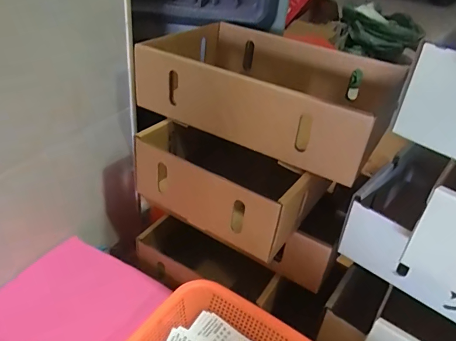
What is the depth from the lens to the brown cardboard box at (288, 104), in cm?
70.6
